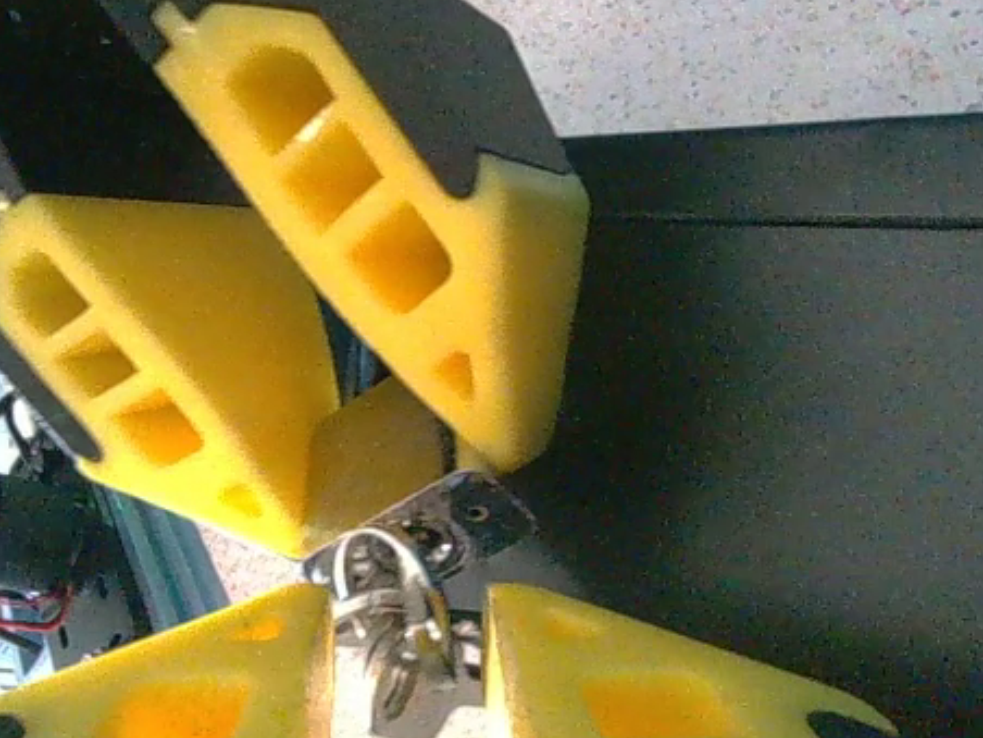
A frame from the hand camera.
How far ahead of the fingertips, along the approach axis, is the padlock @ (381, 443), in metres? 0.027 metres.
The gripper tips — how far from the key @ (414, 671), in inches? 0.3 inches.
